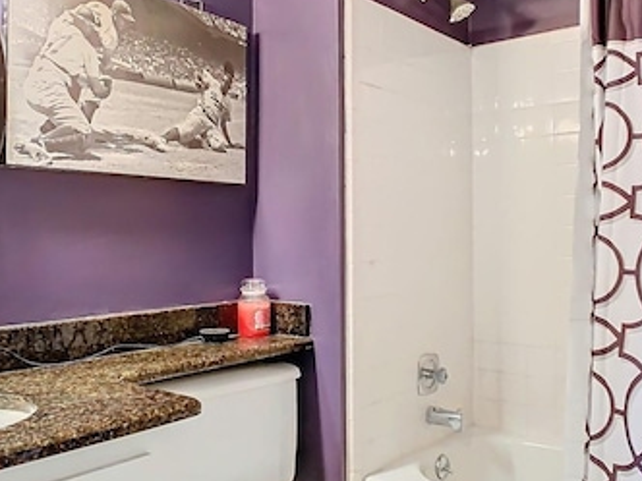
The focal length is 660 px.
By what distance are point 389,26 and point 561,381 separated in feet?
4.64

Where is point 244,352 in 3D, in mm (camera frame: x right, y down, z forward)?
(-212, 316, 1856)

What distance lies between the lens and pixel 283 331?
2138 millimetres

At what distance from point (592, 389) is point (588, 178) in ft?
1.73

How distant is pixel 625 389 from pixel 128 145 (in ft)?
4.68

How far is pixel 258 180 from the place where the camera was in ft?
7.37

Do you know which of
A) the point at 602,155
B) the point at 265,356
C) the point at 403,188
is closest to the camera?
the point at 602,155

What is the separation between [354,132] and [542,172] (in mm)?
827

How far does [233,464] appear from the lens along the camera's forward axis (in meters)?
1.79

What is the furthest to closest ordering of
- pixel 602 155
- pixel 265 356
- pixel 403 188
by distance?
pixel 403 188, pixel 265 356, pixel 602 155

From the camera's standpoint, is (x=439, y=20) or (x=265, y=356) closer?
(x=265, y=356)

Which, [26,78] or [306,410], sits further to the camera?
[306,410]

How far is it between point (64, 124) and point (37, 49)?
0.19m

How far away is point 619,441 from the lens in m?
1.54

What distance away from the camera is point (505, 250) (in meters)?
2.55

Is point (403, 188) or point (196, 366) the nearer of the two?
point (196, 366)

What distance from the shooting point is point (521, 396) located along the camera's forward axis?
2.50 meters

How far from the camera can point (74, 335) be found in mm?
1752

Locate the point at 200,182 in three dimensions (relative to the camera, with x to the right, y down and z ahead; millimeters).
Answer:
(-377, -181, 2085)

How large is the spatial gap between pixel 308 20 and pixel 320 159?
449 mm

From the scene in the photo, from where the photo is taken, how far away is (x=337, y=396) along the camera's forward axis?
79.7 inches

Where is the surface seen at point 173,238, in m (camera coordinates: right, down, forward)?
(-0.45, 0.00, 2.03)

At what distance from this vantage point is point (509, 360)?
2531 millimetres
